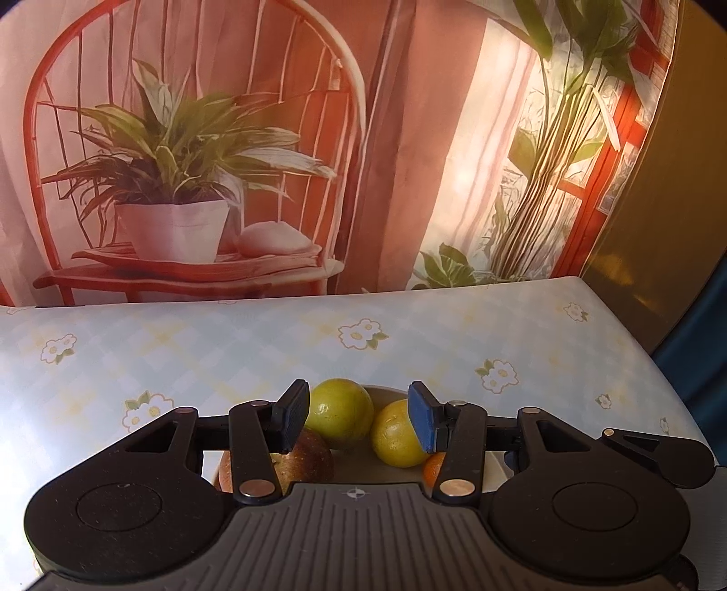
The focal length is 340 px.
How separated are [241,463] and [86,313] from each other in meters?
0.34

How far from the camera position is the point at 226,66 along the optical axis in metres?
0.24

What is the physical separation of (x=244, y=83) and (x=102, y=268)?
0.30 m

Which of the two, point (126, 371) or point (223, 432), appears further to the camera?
point (126, 371)

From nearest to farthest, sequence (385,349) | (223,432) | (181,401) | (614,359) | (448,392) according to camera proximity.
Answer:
(223,432) < (181,401) < (448,392) < (385,349) < (614,359)

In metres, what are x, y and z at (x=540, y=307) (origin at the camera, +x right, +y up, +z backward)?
(0.235, 0.000, -0.390)

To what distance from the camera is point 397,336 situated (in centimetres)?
32.0

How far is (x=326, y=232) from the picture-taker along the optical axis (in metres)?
0.41

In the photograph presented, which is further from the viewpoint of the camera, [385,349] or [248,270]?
[248,270]

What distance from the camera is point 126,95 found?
22.4 centimetres

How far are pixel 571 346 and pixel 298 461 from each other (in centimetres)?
33.9

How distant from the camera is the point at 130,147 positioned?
0.26 m

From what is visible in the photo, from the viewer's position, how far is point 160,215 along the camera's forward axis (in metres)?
0.33

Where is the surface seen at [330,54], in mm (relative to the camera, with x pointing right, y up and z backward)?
(-25, 239, -257)

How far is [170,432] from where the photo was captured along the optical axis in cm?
8.1

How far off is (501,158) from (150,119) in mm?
420

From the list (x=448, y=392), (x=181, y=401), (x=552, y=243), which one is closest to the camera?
(x=181, y=401)

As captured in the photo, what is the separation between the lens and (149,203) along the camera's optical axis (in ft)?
1.03

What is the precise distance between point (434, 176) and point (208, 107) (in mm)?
273

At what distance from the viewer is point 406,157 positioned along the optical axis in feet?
1.20

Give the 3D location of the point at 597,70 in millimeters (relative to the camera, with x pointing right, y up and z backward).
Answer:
(336, 331, -293)

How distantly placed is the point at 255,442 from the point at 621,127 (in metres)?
0.63
